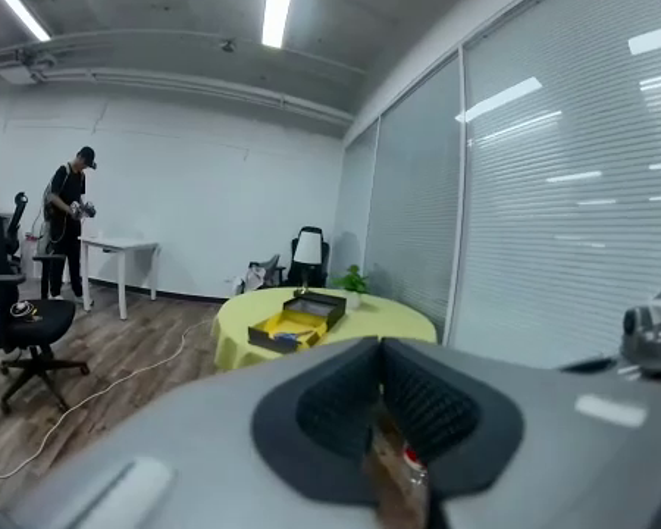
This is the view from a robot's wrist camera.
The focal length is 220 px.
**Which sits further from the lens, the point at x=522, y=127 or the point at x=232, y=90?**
point at x=232, y=90

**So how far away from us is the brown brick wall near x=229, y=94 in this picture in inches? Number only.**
not in this picture

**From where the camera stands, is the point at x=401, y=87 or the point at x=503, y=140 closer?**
point at x=503, y=140

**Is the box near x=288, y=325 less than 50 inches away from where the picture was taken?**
yep

